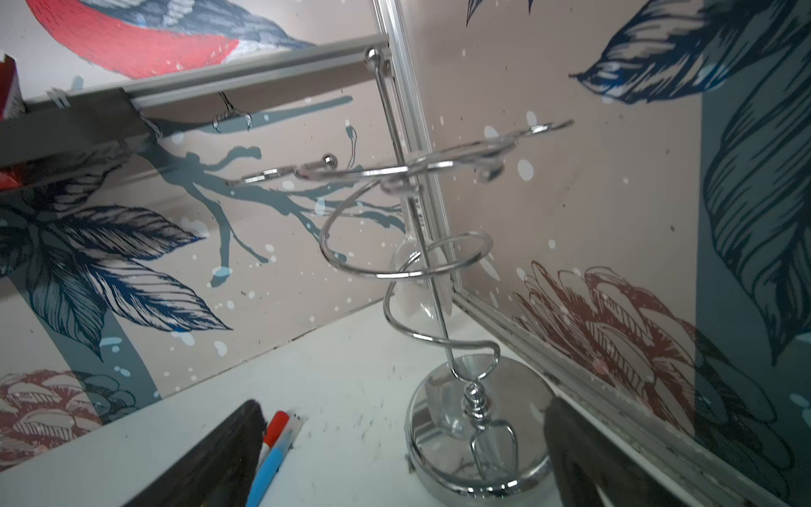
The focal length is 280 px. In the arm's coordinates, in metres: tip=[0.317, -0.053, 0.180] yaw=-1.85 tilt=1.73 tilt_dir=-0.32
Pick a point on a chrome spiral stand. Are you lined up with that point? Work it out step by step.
Chrome spiral stand: pixel (434, 272)
Where the gripper would land if it went straight down: below the image
Offset right in the image ≈ 0.019 m
Offset up in the image ≈ 0.081 m
Image right, in the arm's axes = (cos(yaw), sin(yaw)) = (cos(-1.85), sin(-1.85)) = (-0.276, -0.961)
Image up, in the arm's axes = (-sin(yaw), cos(yaw)) = (0.961, -0.276)
Move = offset right × image right + offset up × image up = 0.019 × (-0.276, -0.961) + 0.081 × (0.961, -0.276) = (0.073, -0.041) m
Goal = tip + move = (0.317, -0.053) + (0.073, -0.041) = (0.390, -0.094) m
Distance to move = √(0.073² + (-0.041)²) = 0.084 m
Lined up (within 0.02 m)? 0.084 ≥ 0.02, so no
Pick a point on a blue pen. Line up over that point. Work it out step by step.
Blue pen: pixel (267, 464)
Where the gripper would land if it went straight down: below the image
Offset right in the image ≈ -0.180 m
Offset up in the image ≈ 0.137 m
Image right, in the arm's axes = (cos(yaw), sin(yaw)) = (cos(-1.85), sin(-1.85)) = (-0.276, -0.961)
Image up, in the arm's axes = (-sin(yaw), cos(yaw)) = (0.961, -0.276)
Move = offset right × image right + offset up × image up = -0.180 × (-0.276, -0.961) + 0.137 × (0.961, -0.276) = (0.181, 0.135) m
Goal = tip + move = (0.317, -0.053) + (0.181, 0.135) = (0.498, 0.082) m
Distance to move = √(0.181² + 0.135²) = 0.226 m
Lined up to begin with (within 0.02 m)? 0.226 ≥ 0.02, so no
